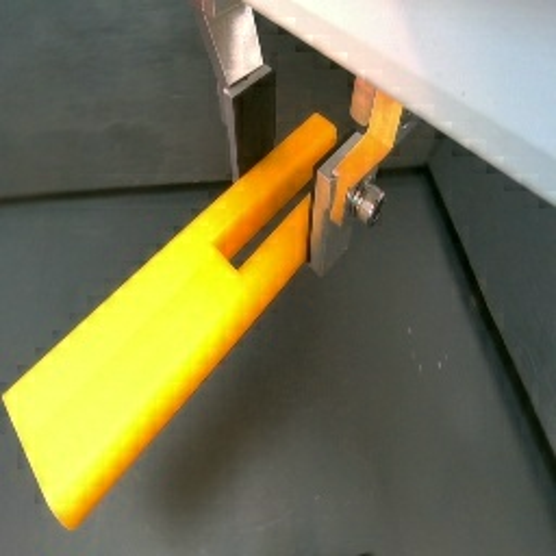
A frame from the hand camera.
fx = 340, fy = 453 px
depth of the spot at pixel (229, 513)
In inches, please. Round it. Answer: 7 in
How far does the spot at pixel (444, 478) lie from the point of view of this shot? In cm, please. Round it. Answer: 19 cm
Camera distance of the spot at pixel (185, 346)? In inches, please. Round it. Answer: 4 in
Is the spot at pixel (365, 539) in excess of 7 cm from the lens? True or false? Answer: True
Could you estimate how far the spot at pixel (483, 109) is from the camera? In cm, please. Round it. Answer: 6 cm
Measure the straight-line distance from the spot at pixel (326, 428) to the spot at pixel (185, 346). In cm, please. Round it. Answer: 12 cm
